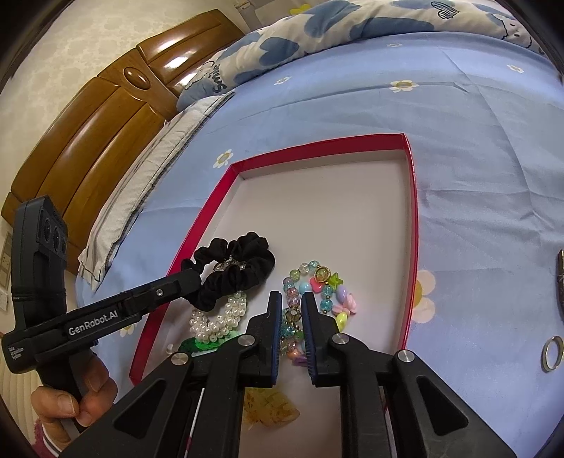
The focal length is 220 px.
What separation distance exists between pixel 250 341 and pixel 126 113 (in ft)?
3.623

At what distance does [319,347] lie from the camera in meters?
0.077

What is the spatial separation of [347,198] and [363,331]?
11.0 cm

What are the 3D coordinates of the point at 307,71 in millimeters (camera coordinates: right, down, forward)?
(53, -431, 422)

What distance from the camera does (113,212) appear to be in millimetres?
439

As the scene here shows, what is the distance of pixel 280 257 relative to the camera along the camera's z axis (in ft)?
0.590

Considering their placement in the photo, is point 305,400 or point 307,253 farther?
point 307,253

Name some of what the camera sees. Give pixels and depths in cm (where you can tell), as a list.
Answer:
- coloured bead bracelet (328, 289)
- ring (552, 352)
- black scrunchie (243, 278): 16.0 cm

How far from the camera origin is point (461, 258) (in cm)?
10.9

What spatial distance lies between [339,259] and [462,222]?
0.323 ft

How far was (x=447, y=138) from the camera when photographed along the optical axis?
153 millimetres

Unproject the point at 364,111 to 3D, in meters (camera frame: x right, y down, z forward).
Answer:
(0.101, -0.171, 0.233)

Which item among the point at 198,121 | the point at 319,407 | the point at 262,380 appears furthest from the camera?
the point at 198,121

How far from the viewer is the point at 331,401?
0.102m

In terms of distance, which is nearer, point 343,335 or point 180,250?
point 343,335

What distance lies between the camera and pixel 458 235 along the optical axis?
11.7 centimetres

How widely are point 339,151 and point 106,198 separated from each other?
0.952m

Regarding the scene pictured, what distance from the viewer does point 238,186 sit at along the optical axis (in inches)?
10.64
